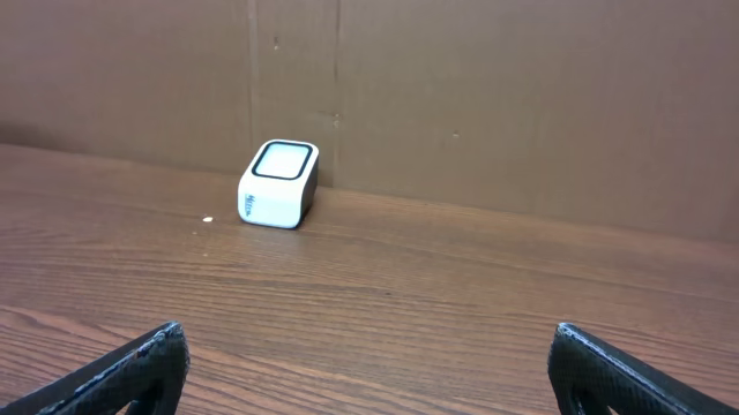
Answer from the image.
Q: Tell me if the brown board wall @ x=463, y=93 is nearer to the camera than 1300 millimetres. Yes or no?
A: yes
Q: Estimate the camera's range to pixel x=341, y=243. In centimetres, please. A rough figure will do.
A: Roughly 49 centimetres.
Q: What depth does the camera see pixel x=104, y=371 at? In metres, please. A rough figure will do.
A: I'd estimate 0.07 metres.
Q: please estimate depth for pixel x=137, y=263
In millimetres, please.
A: It's about 422 millimetres away.
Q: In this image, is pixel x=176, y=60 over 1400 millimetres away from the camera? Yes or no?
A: no
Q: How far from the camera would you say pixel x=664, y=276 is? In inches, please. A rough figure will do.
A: Maybe 19 inches.
